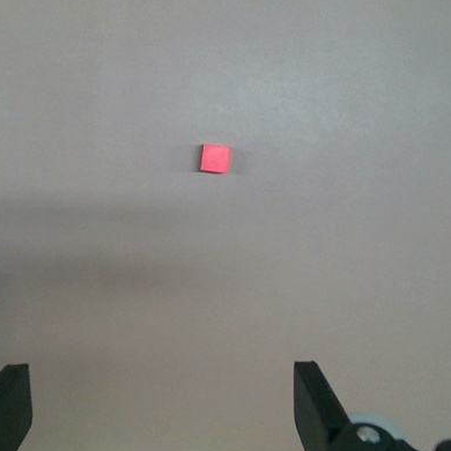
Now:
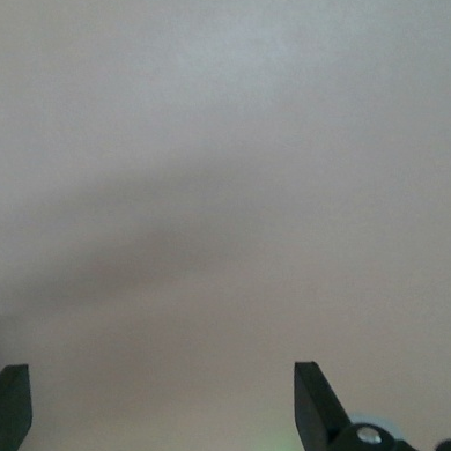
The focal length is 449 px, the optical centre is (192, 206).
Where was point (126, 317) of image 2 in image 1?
[111, 310]
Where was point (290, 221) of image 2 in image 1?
[291, 269]
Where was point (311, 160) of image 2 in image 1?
[328, 219]
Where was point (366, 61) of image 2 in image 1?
[401, 149]
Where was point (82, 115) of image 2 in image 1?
[137, 111]
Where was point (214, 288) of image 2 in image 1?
[202, 308]
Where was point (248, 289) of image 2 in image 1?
[232, 319]
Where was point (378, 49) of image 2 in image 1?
[416, 142]
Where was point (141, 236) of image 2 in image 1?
[152, 238]
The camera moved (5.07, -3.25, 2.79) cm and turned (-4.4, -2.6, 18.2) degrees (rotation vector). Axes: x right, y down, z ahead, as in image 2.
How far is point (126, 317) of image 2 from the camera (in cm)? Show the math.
Match in image 1: (111, 310)
Lens distortion: small
With the camera's turn undone = (111, 310) rotated by (4.4, 2.6, -18.2) degrees = (163, 291)
Parallax in x = 163 - 126 = 37 px
Pixels from centre = 163 - 192 = -29 px
Depth = (focal length * move right - pixels from centre * move ahead) / parallax = (449 * 5.07 - (-29) * 2.79) / 37 = (2276.43 - (-80.91)) / 37 = 2357.34 / 37 = 63.7 cm
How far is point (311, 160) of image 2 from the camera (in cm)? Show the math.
Match in image 1: (328, 219)
Lens distortion: small
With the camera's turn undone = (328, 219) rotated by (4.4, 2.6, -18.2) degrees = (343, 138)
Parallax in x = 343 - 311 = 32 px
Pixels from centre = 343 - 192 = 151 px
Depth = (focal length * move right - pixels from centre * move ahead) / parallax = (449 * 5.07 - 151 * 2.79) / 32 = (2276.43 - 421.29) / 32 = 1855.14 / 32 = 58.0 cm
